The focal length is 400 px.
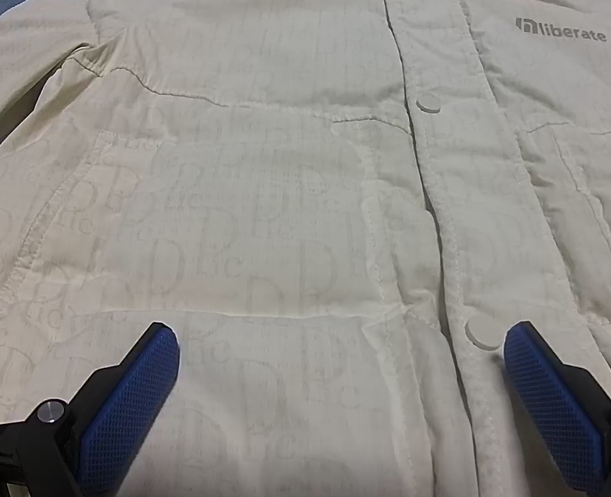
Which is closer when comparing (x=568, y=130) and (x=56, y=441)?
(x=56, y=441)

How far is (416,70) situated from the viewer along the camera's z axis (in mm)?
227

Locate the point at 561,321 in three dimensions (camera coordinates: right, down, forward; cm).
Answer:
(9.7, 3.0, 13.0)

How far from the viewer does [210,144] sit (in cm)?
19.3

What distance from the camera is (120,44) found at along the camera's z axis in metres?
0.22

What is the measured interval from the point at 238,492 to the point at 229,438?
0.02 meters

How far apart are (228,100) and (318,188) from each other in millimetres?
84

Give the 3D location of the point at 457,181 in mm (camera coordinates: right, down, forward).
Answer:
(72, -31, 180)

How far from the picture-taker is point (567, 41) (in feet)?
0.78

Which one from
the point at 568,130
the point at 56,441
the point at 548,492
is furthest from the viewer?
the point at 568,130

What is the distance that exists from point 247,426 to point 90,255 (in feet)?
0.31

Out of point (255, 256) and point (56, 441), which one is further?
point (255, 256)

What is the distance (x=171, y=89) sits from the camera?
218 mm

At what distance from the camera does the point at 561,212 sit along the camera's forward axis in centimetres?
16.2

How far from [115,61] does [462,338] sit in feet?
0.81

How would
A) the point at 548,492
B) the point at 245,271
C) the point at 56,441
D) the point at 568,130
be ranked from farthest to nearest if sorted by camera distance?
the point at 568,130 → the point at 245,271 → the point at 548,492 → the point at 56,441

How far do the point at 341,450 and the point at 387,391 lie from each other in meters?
0.02

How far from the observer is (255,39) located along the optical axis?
0.24m

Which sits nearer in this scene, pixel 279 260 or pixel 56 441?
pixel 56 441

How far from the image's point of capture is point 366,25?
0.25 meters

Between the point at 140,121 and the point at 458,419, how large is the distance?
0.21m

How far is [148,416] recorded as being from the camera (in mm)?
98

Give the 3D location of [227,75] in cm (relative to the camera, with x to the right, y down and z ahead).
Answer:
(-4.9, -10.3, 22.5)
